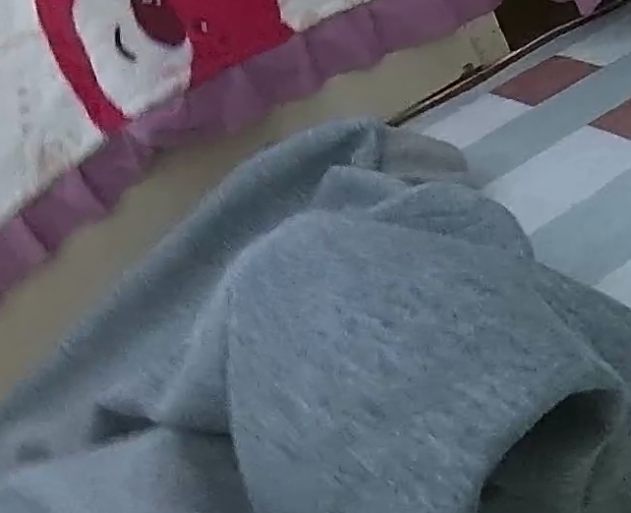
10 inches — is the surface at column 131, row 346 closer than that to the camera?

no

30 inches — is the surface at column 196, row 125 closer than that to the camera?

yes

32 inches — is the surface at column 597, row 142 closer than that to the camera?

yes

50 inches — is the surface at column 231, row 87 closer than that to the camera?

yes

